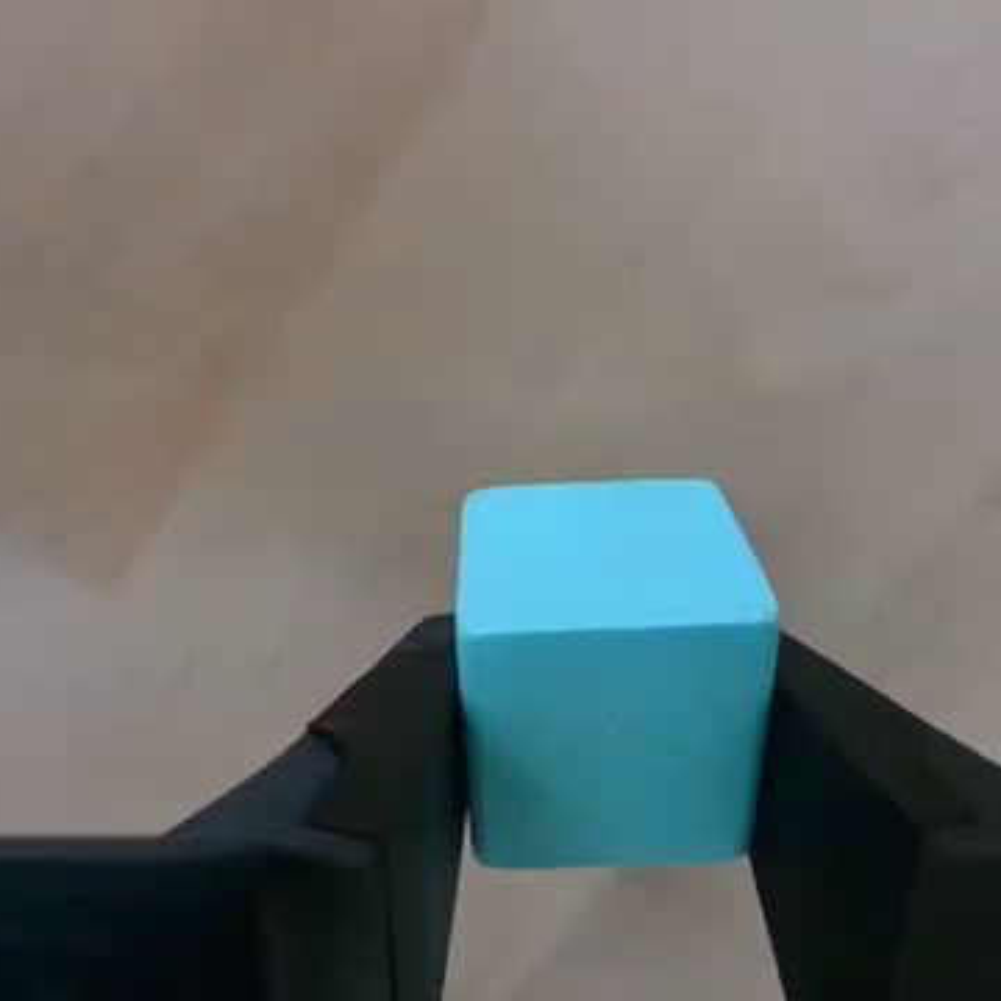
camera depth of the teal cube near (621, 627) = 8.0 cm
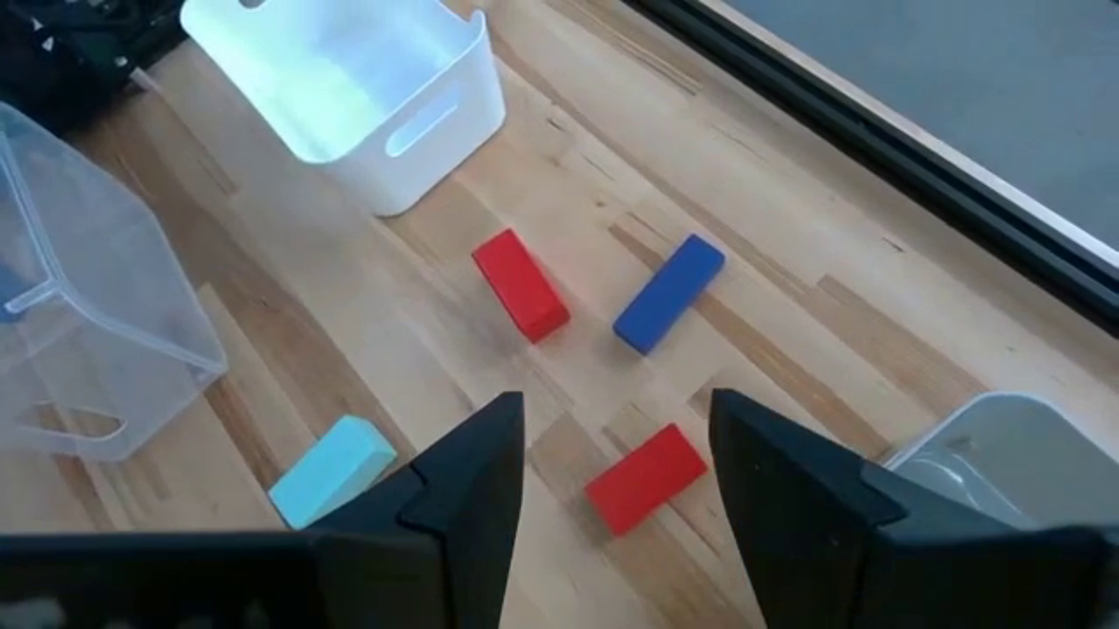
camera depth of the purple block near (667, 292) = 33.2 cm
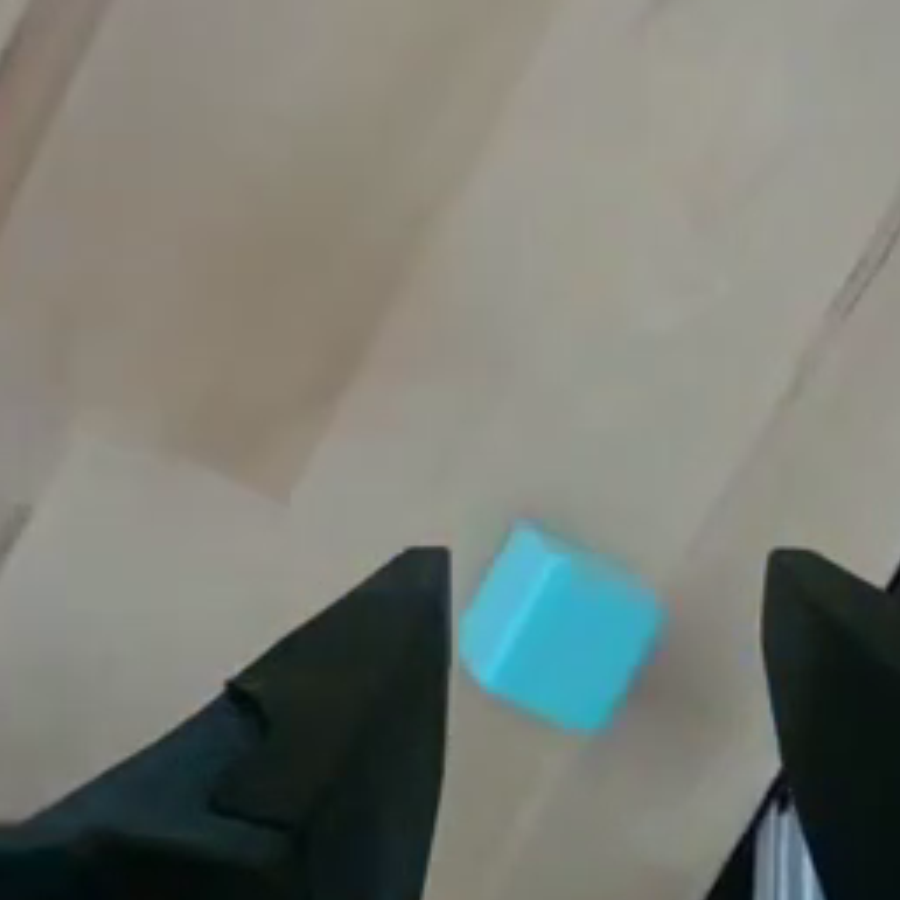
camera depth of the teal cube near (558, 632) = 25.0 cm
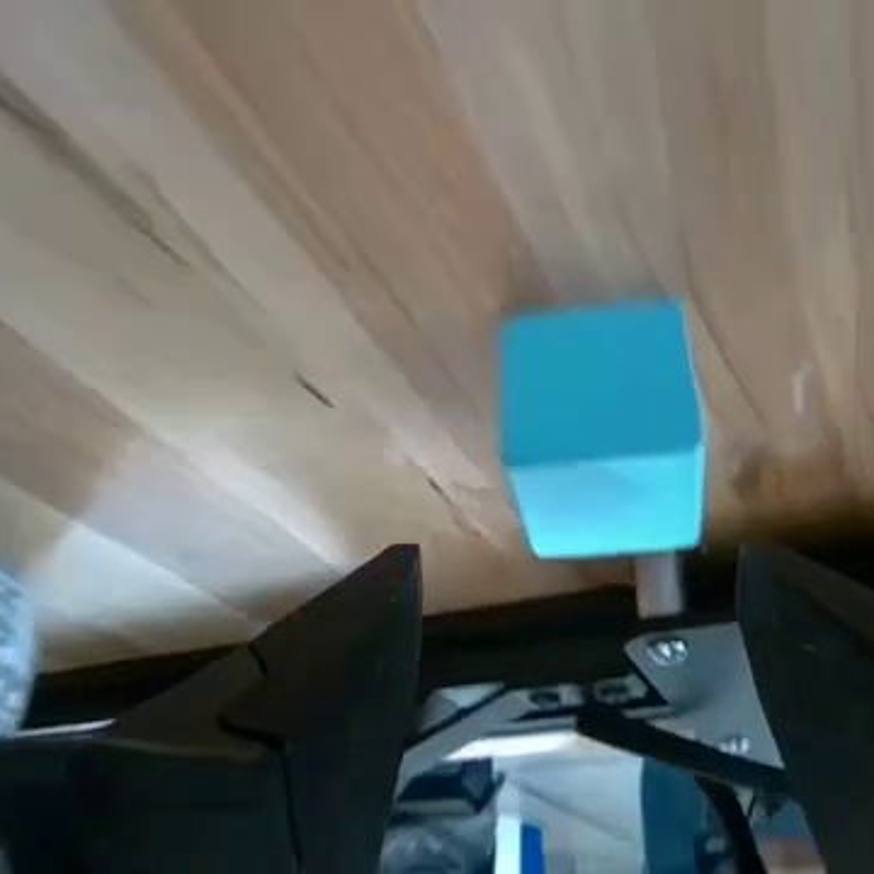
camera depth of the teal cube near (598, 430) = 11.1 cm
